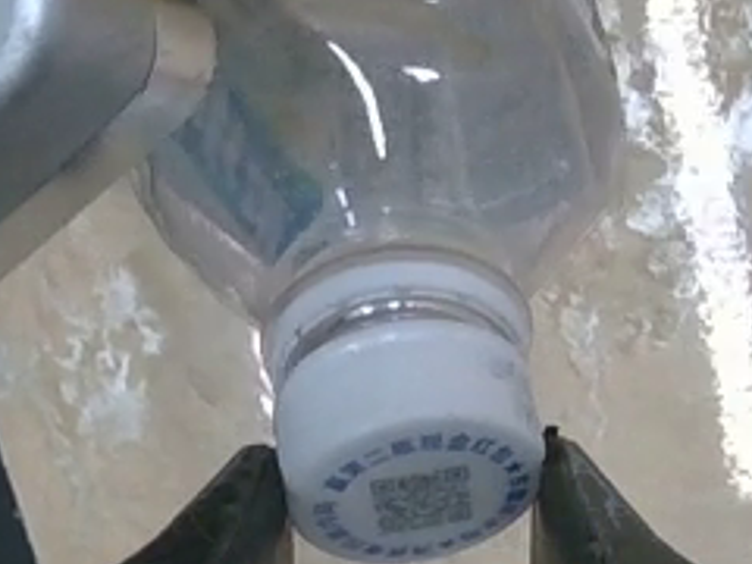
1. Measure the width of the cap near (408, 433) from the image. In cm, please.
I'd put it at 2.7 centimeters.
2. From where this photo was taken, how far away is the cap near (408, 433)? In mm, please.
126 millimeters.
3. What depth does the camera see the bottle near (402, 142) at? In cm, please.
About 14.6 centimeters from the camera.
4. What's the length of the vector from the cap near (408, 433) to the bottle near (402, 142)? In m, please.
I'd say 0.038 meters.
